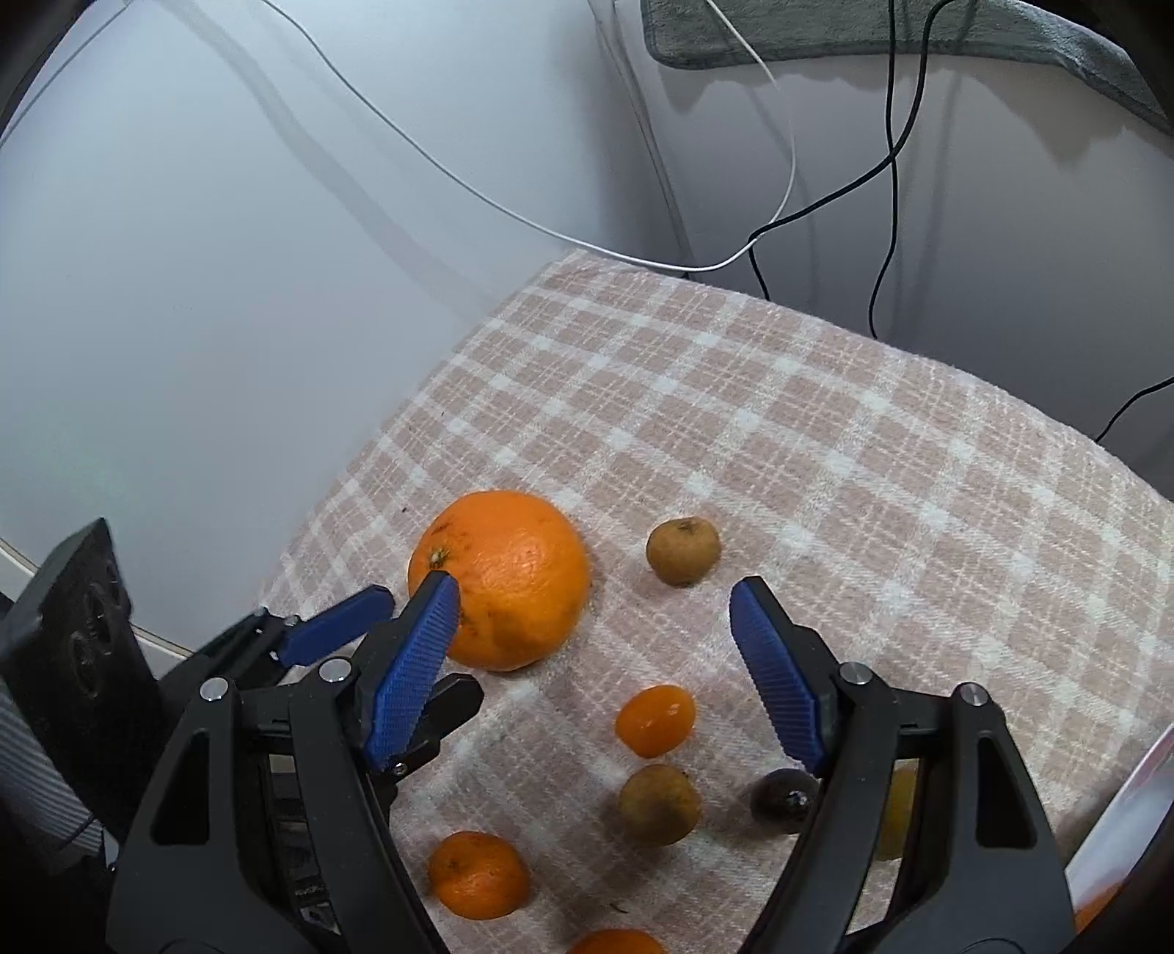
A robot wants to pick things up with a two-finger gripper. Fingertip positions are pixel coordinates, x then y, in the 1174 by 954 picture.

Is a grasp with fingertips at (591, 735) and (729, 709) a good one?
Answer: Yes

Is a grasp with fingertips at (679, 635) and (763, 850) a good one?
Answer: No

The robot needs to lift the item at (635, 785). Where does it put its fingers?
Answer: [[655, 671], [663, 856]]

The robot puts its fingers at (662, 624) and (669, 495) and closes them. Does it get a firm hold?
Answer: Yes

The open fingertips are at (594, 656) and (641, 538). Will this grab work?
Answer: No

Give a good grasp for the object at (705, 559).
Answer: [[683, 508], [688, 607]]

